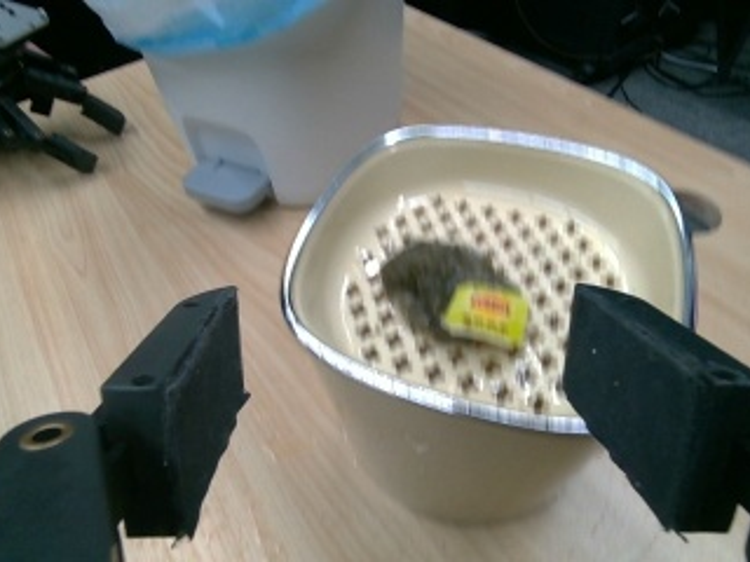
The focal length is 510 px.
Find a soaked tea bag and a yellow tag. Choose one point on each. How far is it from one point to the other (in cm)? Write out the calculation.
Soaked tea bag: pixel (458, 300), depth ≈ 19.9 cm
Yellow tag: pixel (486, 314), depth ≈ 19.1 cm
Gap across the image ≈ 1.0 cm
Depth gap = 19.9 - 19.1 = 0.8 cm
Straight-line distance = √(gap across the image² + depth gap²) = √(1.0² + 0.8²) = 1.3 cm
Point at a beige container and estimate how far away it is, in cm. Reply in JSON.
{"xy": [469, 436], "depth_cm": 16.3}
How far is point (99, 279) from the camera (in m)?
0.378
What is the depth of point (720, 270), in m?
0.339
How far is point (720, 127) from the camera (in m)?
1.511
